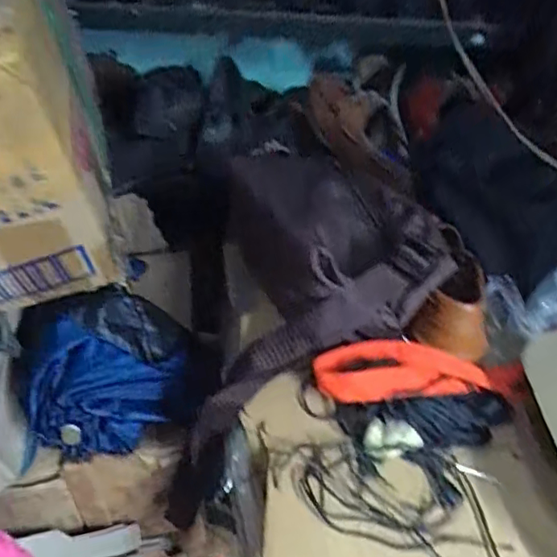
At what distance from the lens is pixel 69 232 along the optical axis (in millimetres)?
418

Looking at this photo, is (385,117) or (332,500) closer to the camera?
(332,500)

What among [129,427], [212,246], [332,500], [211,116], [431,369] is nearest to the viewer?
[332,500]

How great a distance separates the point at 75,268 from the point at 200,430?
169 millimetres

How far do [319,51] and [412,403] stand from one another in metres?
0.758

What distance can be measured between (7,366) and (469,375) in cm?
40.5

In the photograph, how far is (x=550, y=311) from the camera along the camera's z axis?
44.2 centimetres

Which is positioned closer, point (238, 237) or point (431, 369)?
point (431, 369)

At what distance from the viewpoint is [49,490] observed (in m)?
0.518

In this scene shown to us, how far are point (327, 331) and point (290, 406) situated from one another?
0.224ft

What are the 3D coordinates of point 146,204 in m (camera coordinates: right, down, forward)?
(-0.176, -0.099, 0.775)

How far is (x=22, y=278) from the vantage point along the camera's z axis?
0.438 metres

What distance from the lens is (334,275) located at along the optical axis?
46.1cm

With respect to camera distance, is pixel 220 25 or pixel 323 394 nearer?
pixel 323 394

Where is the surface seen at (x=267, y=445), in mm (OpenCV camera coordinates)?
(-8, 125, 434)

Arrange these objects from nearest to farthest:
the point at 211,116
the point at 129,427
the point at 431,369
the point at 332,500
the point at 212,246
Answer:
the point at 332,500
the point at 431,369
the point at 129,427
the point at 212,246
the point at 211,116

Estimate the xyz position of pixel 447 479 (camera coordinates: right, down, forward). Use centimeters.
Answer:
(12.2, 14.4, 41.5)

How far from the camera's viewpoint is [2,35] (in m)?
0.313

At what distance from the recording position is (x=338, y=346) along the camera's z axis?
1.562 ft

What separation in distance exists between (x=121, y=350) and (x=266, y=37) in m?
0.700

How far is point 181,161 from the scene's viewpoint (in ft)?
2.526

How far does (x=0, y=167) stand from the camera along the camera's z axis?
35.6cm

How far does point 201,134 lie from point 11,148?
48.4 cm
